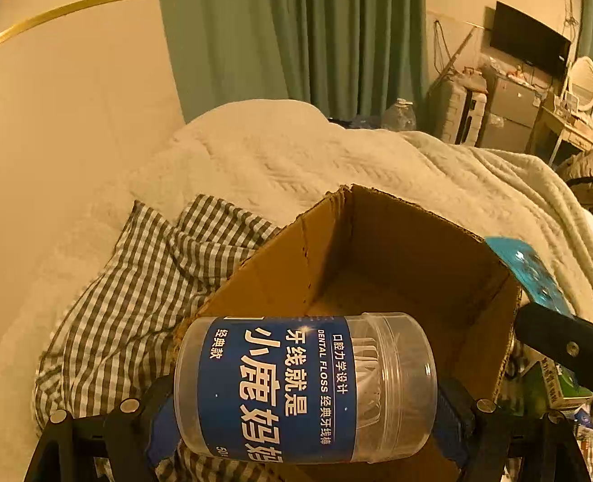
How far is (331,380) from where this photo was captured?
0.257 feet

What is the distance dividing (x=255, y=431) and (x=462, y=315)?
0.999ft

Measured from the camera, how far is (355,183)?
0.531 metres

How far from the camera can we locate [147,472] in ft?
0.143

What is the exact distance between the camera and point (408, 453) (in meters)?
0.075

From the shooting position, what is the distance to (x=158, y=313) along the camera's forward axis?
338mm

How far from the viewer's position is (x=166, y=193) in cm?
47.1

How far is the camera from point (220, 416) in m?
0.074

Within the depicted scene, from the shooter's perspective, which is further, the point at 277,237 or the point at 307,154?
the point at 307,154

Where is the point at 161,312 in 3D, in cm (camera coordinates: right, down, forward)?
(-18.7, 9.4, 34.1)

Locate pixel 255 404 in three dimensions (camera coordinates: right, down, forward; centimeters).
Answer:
(-1.3, 5.0, 7.5)

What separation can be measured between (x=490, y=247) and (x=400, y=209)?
10.3cm

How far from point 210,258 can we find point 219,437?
0.324 metres

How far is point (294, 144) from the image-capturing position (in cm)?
60.6

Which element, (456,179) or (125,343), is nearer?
(125,343)

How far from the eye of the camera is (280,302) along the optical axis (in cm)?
29.2

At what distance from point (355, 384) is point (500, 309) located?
23.2 cm

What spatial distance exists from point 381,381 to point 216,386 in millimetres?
53

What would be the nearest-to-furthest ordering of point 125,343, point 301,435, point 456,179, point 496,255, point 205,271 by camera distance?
point 301,435, point 496,255, point 125,343, point 205,271, point 456,179

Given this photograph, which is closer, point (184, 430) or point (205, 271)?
point (184, 430)

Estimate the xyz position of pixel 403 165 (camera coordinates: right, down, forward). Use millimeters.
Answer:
(235, -174, 574)

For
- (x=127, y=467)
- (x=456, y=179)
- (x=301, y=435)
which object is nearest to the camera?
(x=127, y=467)

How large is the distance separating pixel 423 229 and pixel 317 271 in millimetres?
133
